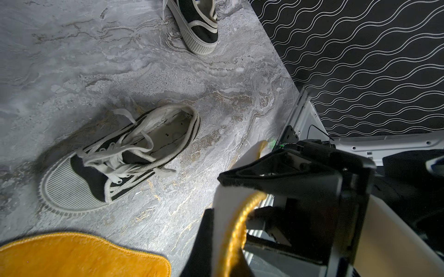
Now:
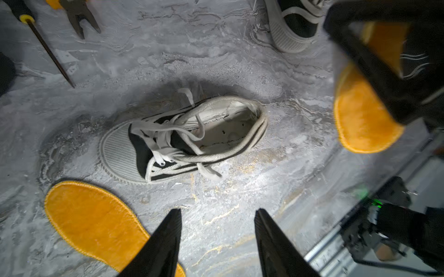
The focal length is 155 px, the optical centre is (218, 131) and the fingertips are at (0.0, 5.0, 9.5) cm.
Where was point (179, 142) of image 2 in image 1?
[132, 157]
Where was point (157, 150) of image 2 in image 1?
[112, 172]
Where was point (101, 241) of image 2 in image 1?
out of view
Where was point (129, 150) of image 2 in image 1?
[80, 183]
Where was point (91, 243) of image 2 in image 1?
out of view
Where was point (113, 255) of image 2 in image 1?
out of view
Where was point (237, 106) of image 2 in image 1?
[173, 110]
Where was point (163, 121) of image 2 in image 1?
[108, 145]
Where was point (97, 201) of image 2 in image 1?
[54, 247]
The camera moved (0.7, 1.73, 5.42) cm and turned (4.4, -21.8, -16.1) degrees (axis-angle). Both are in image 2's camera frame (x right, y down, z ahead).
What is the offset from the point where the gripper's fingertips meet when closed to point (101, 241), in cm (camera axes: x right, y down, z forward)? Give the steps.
In image 1: out of view, so can't triangulate
Depth by eye ≈ 21.7 cm
Right of the camera ≈ -16.3 cm
Down from the camera ≈ 14.5 cm
From the fingertips = (right, down, depth) - fingertips = (-16.3, 14.5, 21.7) - (0.0, 5.0, 9.5) = (-16.3, 9.5, 12.2) cm
If I closed now, would that point be between the fingertips? no
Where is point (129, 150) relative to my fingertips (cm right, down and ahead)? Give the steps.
In image 1: (80, 183)
Lens distortion: small
Corrected for the turn = (80, 183) rotated by (-4.4, 21.8, 16.1) degrees = (152, 158)
Parallax in x = 152 - 129 = 23 px
Pixels from centre = 152 - 218 = -66 px
Depth = (focal length · move right - pixels from centre · move ahead) / parallax = (155 · 0.7 - (-66) · 5.42) / 23 = (108.5 - (-357.72)) / 23 = 466.22 / 23 = 20.3 cm
Right of the camera = (x - centre x) · depth / focal length = (129 - 218) · 20.3 / 155 = -11.7 cm
Down from the camera = (y - centre y) · depth / focal length = (150 - 131) · 20.3 / 155 = 2.5 cm
From the fingertips = (right, down, depth) - fingertips = (-11.7, 2.5, 20.3) - (0.0, 5.0, 9.5) = (-11.7, -2.5, 10.8) cm
If I closed now, would that point be between the fingertips? no
